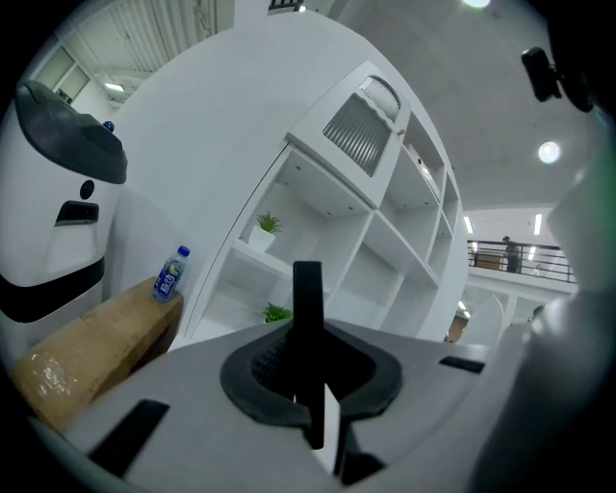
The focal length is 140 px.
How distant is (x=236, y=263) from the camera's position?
551 millimetres

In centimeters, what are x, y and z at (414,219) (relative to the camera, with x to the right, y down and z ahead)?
(57.0, -14.6, 66.4)

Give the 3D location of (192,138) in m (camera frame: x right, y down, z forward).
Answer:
(-0.494, -0.470, 0.441)

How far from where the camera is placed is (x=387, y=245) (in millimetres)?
549

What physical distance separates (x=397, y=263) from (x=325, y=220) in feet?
1.46

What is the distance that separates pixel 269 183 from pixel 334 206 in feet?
0.79

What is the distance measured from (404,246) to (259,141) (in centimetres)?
72.7

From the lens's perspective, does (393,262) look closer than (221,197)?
No

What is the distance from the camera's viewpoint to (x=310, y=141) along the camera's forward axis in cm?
28.0

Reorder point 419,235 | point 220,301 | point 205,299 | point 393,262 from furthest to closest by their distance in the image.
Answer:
1. point 393,262
2. point 419,235
3. point 220,301
4. point 205,299

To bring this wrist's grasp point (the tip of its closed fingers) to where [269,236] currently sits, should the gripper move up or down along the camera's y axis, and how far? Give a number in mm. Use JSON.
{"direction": "up", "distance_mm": 76}

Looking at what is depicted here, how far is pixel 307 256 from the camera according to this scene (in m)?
0.64

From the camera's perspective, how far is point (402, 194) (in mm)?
642

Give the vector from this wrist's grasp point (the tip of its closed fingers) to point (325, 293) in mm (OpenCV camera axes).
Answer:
(39, 66, 248)

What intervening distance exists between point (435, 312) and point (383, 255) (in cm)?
47.4

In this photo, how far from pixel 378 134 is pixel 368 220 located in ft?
0.94

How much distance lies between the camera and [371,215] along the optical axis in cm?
37.5

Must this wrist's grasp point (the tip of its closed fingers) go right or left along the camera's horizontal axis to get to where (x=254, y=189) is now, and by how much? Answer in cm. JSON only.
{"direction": "left", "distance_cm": 11.2}

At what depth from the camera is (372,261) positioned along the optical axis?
0.77 m

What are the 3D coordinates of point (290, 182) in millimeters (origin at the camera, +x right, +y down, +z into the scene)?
(-55, -207, 444)

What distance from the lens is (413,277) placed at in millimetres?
760

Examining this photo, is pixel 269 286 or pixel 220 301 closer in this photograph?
pixel 220 301

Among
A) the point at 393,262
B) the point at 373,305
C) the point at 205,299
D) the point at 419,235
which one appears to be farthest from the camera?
the point at 373,305

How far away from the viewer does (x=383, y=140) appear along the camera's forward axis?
36.9 cm

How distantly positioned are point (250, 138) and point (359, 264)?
0.80 metres

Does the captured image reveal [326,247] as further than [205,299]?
Yes

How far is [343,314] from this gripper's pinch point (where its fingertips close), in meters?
0.71
